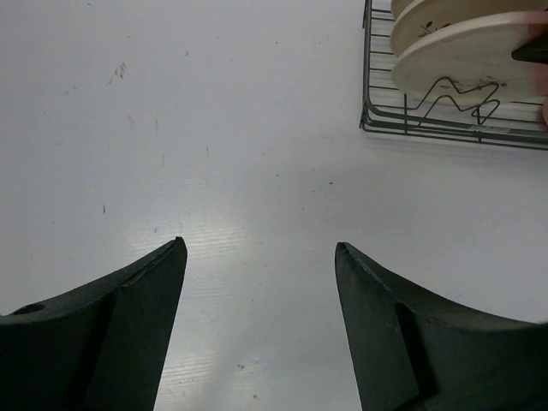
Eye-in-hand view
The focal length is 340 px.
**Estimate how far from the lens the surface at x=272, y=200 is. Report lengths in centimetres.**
Around 47.6 cm

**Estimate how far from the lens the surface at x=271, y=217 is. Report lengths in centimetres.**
Around 47.1 cm

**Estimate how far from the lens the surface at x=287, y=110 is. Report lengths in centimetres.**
Around 50.5 cm

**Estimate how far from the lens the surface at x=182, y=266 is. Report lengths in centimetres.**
Around 14.7 cm

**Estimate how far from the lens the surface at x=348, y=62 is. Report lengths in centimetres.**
Around 52.4 cm

